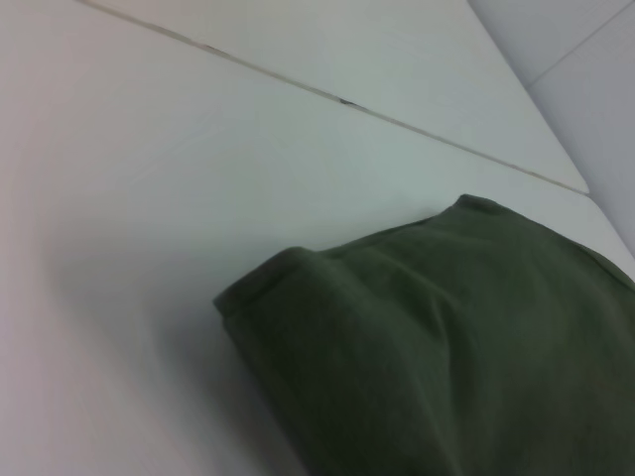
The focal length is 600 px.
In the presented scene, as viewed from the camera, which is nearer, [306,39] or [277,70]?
[277,70]

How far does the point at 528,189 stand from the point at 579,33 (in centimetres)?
32.5

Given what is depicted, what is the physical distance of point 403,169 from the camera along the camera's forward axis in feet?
1.340

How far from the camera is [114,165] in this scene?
0.228 meters

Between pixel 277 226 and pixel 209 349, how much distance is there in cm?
8.3

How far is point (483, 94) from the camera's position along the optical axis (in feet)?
2.151

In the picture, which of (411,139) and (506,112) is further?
(506,112)

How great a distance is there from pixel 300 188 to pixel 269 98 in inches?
2.51

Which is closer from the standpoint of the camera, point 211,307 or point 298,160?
point 211,307

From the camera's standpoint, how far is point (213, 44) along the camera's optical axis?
0.327 m

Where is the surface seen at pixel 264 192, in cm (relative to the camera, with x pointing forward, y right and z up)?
(28.3, -2.2, 2.3)

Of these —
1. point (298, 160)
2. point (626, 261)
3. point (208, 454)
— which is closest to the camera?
point (208, 454)

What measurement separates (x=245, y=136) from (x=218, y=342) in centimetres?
12.5

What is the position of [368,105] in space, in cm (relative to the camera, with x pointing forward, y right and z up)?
(42.7, 4.1, 9.6)

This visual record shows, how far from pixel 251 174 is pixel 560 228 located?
0.391m

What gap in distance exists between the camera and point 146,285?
0.204m

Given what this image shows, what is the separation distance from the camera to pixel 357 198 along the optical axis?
0.342 metres

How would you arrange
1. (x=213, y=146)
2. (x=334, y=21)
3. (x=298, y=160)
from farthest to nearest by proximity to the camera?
(x=334, y=21) → (x=298, y=160) → (x=213, y=146)

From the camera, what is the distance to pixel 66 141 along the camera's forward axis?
0.716 feet

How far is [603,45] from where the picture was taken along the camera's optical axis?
756 millimetres

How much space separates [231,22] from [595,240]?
0.460 m

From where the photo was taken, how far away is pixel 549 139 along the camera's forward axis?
741mm

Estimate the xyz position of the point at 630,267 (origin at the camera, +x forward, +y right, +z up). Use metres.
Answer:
(0.669, 0.351, -0.028)
